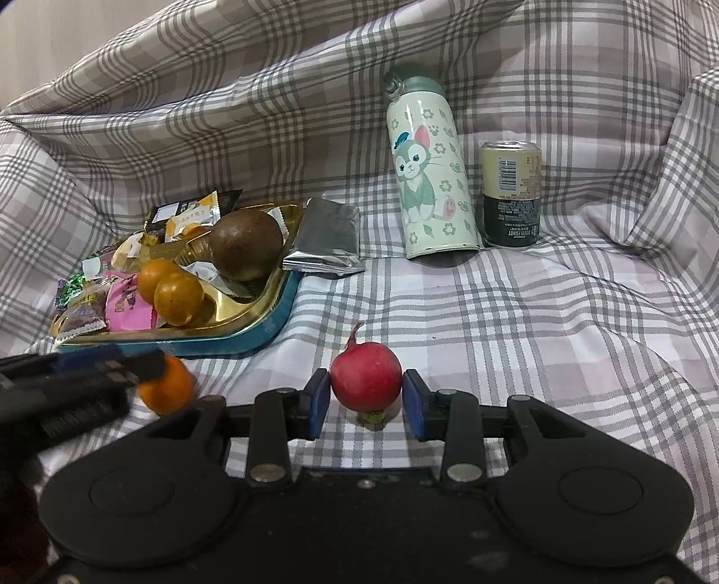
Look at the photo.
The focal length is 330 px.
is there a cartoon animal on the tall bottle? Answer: yes, a cartoon cat
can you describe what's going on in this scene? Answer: a black gripper with bluish tips is around a round red radish-like item above a plaid cloth. behind it there's a tray of snacks and fruit on the left, with a silver packet beside it. a pale green bottle and a can stand toward the right.
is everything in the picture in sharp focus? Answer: no, the dark object at the lower left edge is blurry while most of the rest is fairly clear.
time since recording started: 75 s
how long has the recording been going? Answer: 75 seconds
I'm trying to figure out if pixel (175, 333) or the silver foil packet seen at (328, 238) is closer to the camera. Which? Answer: pixel (175, 333)
